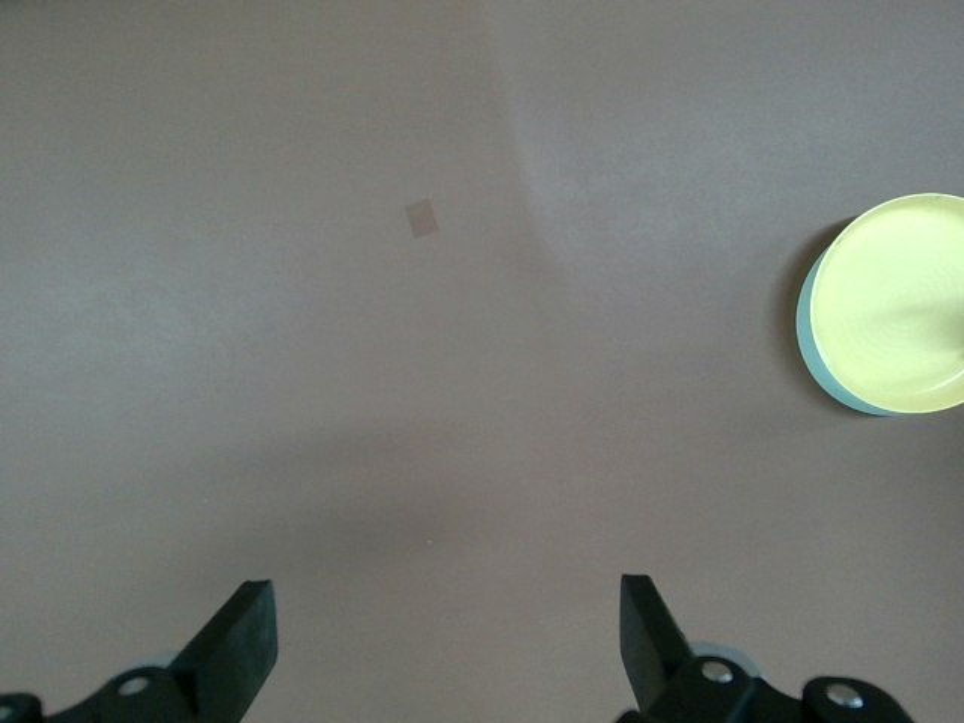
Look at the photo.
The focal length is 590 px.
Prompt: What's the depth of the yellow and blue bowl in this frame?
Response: The camera is 52.1cm from the yellow and blue bowl.

